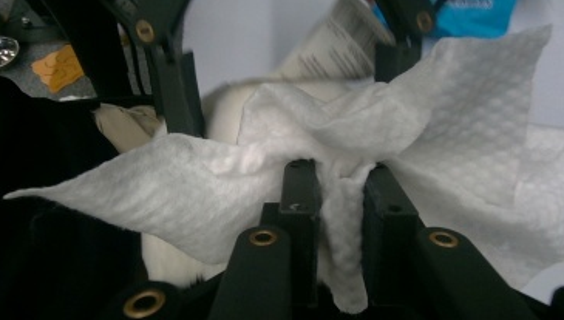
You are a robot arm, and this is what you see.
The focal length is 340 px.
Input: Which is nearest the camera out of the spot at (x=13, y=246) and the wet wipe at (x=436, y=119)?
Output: The wet wipe at (x=436, y=119) is closest.
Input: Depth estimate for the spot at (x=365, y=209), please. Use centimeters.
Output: 9 centimeters.
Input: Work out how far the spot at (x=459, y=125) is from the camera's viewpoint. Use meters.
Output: Roughly 0.08 meters from the viewpoint.
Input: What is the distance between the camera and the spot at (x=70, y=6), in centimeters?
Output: 42 centimeters or so.
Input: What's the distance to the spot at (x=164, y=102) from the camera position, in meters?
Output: Roughly 0.10 meters.
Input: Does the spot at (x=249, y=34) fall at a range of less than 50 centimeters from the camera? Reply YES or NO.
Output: YES
